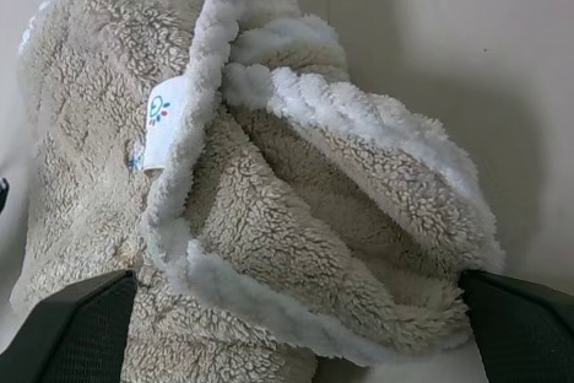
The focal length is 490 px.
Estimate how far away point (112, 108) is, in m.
0.147
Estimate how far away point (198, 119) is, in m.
0.104
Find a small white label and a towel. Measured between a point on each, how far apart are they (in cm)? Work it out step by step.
Small white label: at (168, 96), depth ≈ 11.5 cm
Towel: at (309, 224), depth ≈ 9.7 cm
Difference in the image plane ≈ 4.4 cm
Depth difference = 11.5 − 9.7 = 1.8 cm
Distance = √(difference in the image plane² + depth difference²) = √(4.4² + 1.8²) = 4.8 cm
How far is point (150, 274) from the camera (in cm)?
12.4
